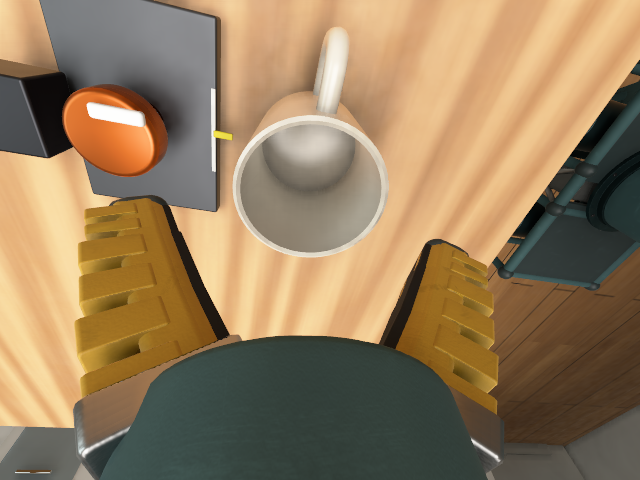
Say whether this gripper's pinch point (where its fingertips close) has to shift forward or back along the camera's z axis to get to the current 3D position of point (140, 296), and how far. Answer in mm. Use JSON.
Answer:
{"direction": "back", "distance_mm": 53}

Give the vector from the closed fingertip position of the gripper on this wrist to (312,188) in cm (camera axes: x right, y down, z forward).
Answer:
(0.1, -5.1, 12.8)

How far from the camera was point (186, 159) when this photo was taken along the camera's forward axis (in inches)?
8.69

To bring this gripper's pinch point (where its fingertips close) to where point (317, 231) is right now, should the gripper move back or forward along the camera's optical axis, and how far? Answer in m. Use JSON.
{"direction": "forward", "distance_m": 0.080}

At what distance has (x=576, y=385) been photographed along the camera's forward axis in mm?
2140

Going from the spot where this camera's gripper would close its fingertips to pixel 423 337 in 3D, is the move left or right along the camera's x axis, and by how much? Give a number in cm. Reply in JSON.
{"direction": "right", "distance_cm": 3.5}

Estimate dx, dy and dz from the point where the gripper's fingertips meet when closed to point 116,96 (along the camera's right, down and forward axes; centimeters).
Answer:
(-10.4, -8.4, 3.7)

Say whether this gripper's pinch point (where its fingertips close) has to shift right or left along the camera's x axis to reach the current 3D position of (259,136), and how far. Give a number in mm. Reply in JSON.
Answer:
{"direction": "left", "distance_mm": 21}

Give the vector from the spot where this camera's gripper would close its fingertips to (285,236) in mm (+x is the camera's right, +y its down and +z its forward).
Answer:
(-15, -8, 69)

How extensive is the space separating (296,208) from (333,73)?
0.11m

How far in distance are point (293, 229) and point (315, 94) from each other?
0.299ft

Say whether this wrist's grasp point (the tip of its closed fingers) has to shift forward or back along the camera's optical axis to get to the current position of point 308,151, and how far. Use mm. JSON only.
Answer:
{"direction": "forward", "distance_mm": 109}

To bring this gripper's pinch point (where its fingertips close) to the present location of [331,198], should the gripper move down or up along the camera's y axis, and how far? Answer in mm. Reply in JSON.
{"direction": "up", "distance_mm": 39}

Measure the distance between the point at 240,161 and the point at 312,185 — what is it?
0.11m

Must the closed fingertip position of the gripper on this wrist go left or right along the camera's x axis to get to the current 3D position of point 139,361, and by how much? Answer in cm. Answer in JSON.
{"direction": "left", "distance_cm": 2.6}

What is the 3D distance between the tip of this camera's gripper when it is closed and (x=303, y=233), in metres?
0.08

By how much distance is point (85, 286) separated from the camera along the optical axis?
64 millimetres

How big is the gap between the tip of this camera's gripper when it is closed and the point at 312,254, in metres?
0.06

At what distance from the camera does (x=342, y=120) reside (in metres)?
0.14

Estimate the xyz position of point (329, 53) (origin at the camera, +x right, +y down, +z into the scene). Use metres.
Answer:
(0.004, -0.086, 0.131)
